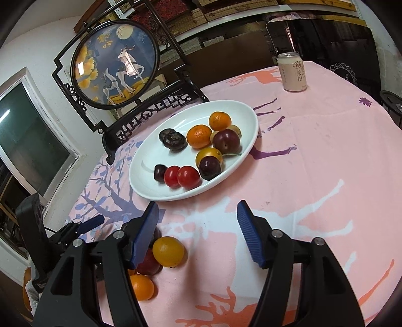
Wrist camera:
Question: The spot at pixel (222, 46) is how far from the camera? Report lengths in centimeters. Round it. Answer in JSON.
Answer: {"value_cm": 83}

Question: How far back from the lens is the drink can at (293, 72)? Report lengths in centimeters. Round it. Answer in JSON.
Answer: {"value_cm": 25}

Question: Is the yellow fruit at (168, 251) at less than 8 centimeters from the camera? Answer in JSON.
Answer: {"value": false}

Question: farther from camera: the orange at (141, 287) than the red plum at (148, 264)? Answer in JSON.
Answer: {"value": false}

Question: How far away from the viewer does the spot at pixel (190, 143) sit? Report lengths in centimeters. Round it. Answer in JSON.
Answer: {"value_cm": 27}

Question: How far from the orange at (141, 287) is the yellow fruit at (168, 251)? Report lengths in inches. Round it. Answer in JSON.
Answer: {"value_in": 2}

